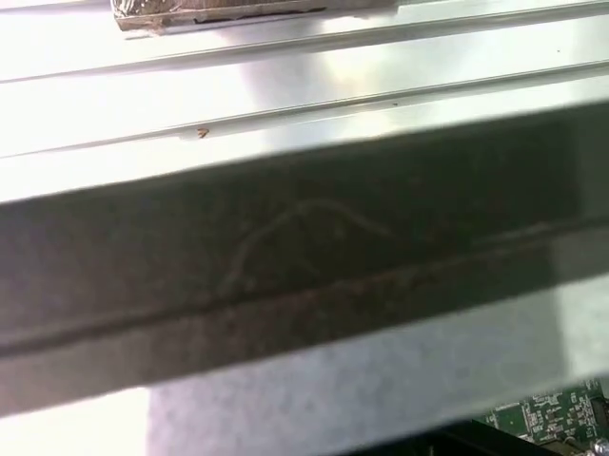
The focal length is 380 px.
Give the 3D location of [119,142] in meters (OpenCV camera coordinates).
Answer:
(-0.099, -0.049, 0.200)

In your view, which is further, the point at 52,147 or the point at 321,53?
the point at 321,53

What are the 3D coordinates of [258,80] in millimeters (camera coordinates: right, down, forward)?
(-26, -86, 211)

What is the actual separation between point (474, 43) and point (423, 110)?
5.6 cm

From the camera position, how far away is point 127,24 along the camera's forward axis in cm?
19.8

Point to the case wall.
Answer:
(304, 247)

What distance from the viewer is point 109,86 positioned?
201 mm

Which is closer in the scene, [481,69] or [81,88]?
[81,88]

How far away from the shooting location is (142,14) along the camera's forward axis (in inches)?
7.72

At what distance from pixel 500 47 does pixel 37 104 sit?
0.268 metres

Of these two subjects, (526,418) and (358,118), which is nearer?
(526,418)

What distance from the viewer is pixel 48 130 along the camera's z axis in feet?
0.638

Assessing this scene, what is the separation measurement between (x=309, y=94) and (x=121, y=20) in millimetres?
106

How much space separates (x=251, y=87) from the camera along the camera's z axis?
0.691ft

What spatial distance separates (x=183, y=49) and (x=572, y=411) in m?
0.274

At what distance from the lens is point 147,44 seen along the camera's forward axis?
0.668 ft

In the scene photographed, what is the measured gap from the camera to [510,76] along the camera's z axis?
23.0 centimetres

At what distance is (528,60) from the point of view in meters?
0.232
